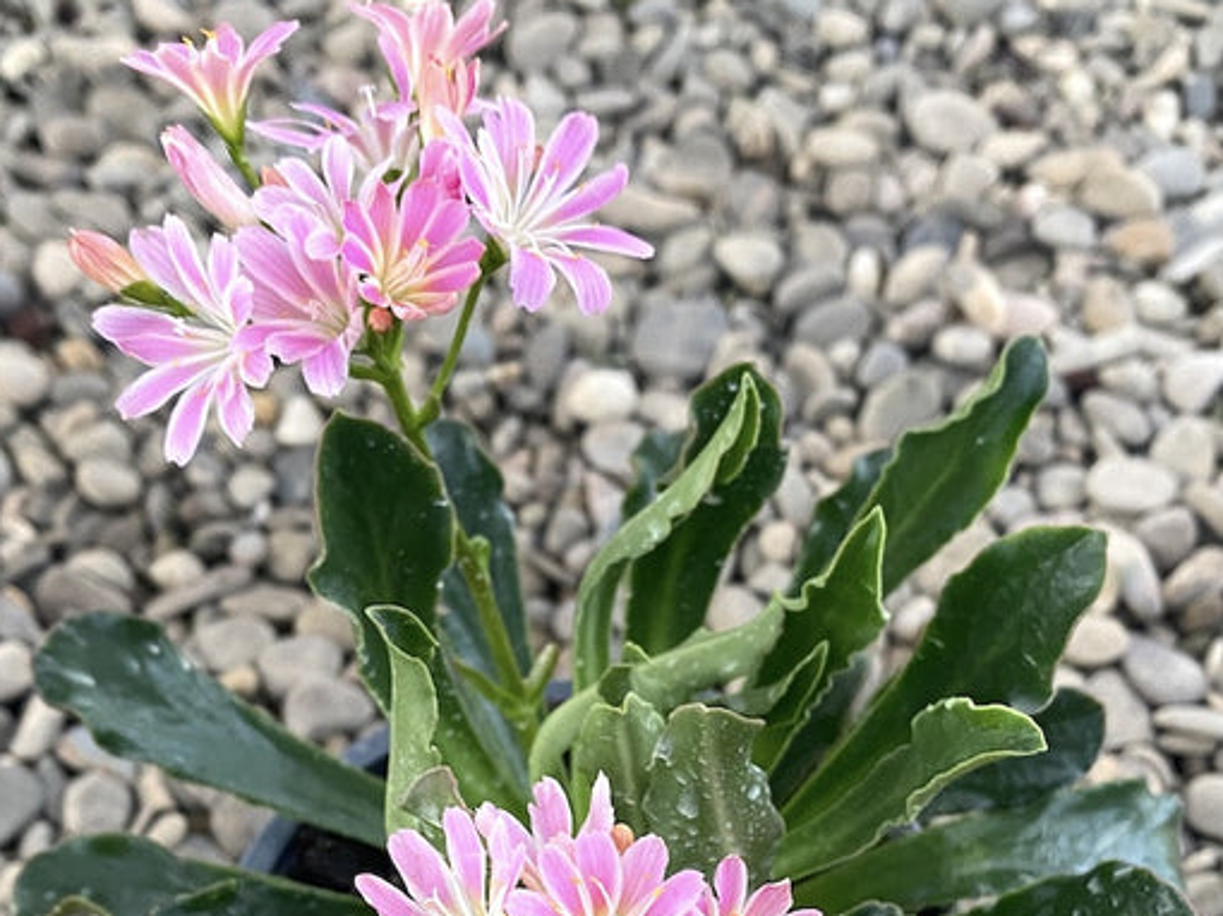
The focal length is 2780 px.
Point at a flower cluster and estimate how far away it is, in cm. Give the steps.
Pixel: (344, 226)
Edge pixels: (94, 322), (593, 121)
Size in pixels = √((593 − 94)² + (322 − 121)²) = 538 px
Actual size ≈ 8.5 cm
Distance = focal length × actual size ÷ size in pixels = 2780 × 8.5 ÷ 538 = 43.9 cm
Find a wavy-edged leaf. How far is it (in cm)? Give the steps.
Pixel: (1013, 847)
Edge pixels: (806, 890), (1176, 818)
Size in pixels = √((1176 − 806)² + (890 − 818)²) = 377 px
Actual size ≈ 7.1 cm
Distance = focal length × actual size ÷ size in pixels = 2780 × 7.1 ÷ 377 = 52.4 cm
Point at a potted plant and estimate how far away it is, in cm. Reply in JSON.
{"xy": [581, 818], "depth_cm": 48.9}
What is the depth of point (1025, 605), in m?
0.496
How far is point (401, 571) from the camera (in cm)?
51.5
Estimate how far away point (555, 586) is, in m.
0.738
